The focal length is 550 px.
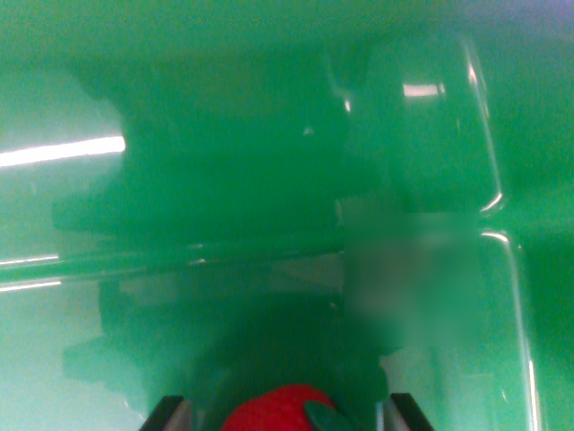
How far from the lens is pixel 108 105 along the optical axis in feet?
0.478

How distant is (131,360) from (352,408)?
6.2 centimetres

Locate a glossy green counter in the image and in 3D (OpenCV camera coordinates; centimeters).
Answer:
[54, 359], at (-6.2, 3.6, 14.5)

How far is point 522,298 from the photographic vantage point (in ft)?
0.517

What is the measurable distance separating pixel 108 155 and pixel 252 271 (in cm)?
4.9

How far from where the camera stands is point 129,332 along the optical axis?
5.78 inches

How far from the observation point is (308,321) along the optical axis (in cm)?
15.2

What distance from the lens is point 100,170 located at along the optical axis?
145mm

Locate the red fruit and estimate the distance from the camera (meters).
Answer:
[273, 411], 0.133 meters

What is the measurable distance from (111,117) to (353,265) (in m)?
0.077

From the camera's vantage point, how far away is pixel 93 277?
145mm

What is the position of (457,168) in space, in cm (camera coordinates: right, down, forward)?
(4.8, -1.5, 15.7)

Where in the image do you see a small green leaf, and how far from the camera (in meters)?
(325,415), 0.129 meters

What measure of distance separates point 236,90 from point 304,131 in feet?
0.071

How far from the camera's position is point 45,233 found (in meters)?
0.144

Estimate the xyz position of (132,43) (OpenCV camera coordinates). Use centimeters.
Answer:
(-4.2, -4.7, 14.6)

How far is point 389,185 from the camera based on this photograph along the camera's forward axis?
6.08 inches
